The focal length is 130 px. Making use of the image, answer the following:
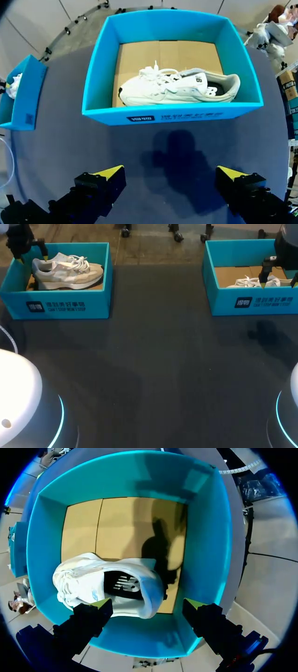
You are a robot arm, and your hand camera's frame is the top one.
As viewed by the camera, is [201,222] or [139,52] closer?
[201,222]

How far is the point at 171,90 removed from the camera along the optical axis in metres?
0.250

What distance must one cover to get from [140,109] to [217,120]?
24.2 cm

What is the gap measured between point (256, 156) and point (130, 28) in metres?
0.586

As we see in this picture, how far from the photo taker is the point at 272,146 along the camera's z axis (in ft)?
0.913

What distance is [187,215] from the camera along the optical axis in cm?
26.5

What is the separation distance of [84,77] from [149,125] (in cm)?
29.2

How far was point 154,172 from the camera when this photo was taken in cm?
31.0

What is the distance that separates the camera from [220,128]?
0.320 m

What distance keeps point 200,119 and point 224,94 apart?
0.098 meters

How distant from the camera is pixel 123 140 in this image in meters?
0.339

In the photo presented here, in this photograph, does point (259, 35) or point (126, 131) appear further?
point (259, 35)

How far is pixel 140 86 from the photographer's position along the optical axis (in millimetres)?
291

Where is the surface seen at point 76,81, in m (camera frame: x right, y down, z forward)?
(-0.273, -0.116, 0.408)

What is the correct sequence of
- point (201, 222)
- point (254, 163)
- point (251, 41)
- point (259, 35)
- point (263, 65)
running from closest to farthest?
point (201, 222)
point (254, 163)
point (263, 65)
point (259, 35)
point (251, 41)

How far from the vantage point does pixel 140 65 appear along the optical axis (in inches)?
15.15

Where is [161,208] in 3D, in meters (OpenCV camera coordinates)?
(0.025, 0.269, 0.281)

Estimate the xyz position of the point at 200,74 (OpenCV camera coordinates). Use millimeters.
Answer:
(107, -82, 248)

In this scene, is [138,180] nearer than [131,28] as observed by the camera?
Yes

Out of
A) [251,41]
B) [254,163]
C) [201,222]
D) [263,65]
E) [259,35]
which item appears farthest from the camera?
[251,41]

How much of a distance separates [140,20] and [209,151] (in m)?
0.438

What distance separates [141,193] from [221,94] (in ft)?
1.133

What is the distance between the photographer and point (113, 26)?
33.1cm
